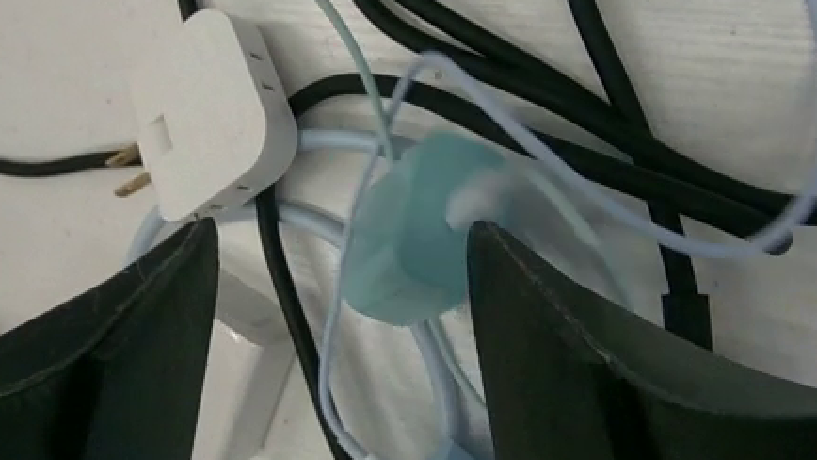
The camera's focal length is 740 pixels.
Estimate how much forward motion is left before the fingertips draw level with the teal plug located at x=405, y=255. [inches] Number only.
0.9
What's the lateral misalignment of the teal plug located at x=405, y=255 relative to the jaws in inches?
0.7 right
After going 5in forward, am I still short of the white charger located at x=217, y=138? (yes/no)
no
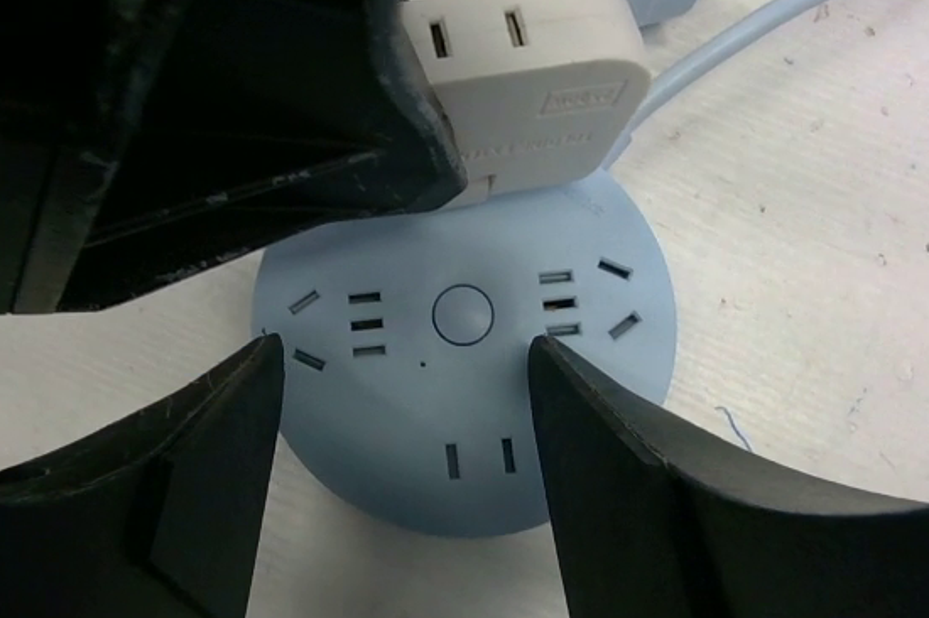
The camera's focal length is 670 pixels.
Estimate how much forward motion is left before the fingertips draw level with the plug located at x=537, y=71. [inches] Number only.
0.5
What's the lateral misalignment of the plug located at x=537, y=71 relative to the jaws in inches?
0.9 right
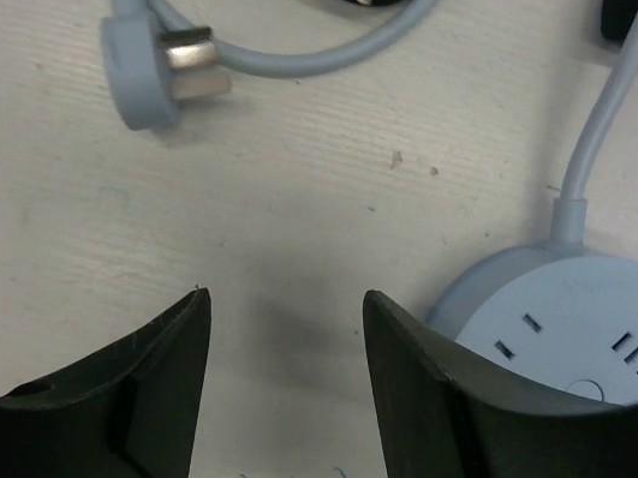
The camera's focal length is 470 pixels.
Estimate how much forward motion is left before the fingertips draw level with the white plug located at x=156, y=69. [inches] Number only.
2.0
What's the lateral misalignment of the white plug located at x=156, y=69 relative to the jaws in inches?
1.6 left
